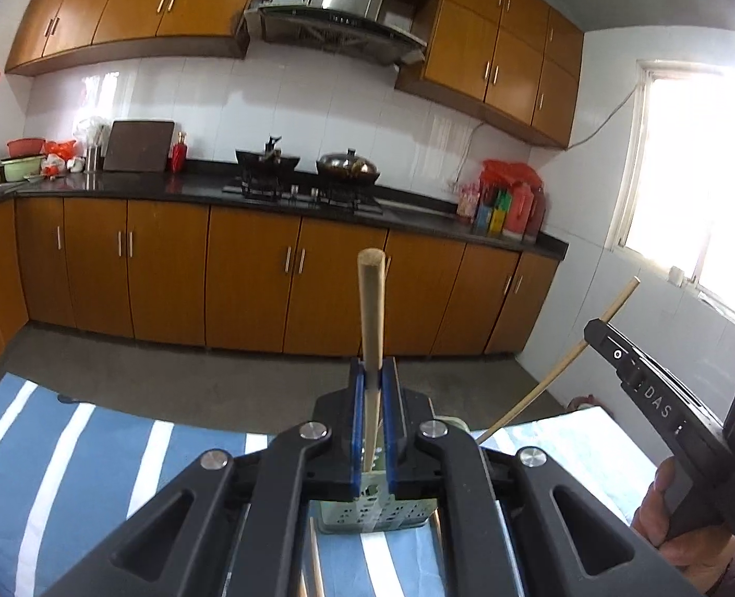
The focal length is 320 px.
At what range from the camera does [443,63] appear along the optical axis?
1242 millimetres

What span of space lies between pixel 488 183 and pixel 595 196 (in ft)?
2.322

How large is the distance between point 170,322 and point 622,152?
99.25 inches

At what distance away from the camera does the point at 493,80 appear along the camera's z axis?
133.1 centimetres

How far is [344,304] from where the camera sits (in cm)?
146.0

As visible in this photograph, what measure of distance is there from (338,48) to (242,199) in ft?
3.262

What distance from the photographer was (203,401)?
114.2 centimetres

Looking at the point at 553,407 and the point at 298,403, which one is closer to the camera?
the point at 298,403

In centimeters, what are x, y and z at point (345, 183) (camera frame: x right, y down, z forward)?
(-10.5, -54.2, 144.7)

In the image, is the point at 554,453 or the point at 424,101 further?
the point at 424,101

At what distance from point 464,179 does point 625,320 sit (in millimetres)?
1330

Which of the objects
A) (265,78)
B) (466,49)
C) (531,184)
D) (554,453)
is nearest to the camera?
(554,453)

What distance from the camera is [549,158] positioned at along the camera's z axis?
1.794 metres

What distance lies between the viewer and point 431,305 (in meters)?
1.592

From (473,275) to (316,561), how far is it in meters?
1.515

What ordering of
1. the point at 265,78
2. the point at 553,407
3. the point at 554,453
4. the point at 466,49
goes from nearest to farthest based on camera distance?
the point at 554,453 < the point at 466,49 < the point at 265,78 < the point at 553,407

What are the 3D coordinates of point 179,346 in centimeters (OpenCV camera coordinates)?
(-93.2, 24.3, 138.4)

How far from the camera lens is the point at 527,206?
1690mm

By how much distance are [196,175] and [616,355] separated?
175.8cm

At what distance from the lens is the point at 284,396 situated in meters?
1.309

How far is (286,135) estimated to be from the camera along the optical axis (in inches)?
60.98

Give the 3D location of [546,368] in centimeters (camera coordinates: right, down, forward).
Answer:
(112.7, 44.9, 176.8)

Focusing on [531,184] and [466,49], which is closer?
[466,49]
